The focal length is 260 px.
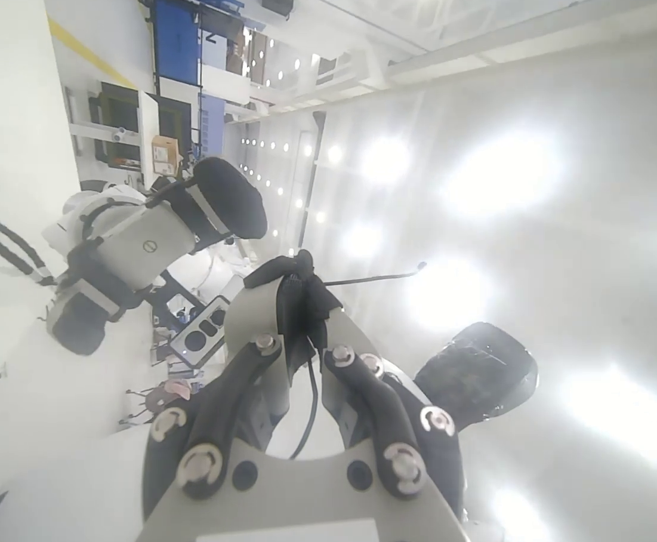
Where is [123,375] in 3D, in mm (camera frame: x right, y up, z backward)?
(-2643, -1341, -3146)

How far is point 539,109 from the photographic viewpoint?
305.5 centimetres

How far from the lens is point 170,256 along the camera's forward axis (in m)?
0.189

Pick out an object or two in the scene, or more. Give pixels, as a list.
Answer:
- thin dark zip tie [372, 279]

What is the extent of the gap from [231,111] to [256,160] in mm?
1181

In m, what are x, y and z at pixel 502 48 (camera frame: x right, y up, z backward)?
(1.848, 2.386, -3.169)

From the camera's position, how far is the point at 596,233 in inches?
104.20

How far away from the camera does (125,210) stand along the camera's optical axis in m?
0.199

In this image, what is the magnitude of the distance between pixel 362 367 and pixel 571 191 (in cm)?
365.5

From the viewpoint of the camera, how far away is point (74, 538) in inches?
9.33

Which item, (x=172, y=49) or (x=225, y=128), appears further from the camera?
(x=225, y=128)

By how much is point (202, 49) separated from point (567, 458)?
7.851 m

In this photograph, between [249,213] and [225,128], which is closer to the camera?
[249,213]

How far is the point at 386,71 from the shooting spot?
15.599 feet

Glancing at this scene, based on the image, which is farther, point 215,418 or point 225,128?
point 225,128

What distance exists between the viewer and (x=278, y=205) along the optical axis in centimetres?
687.4

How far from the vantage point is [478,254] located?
3.509m

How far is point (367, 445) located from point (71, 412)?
292.0cm
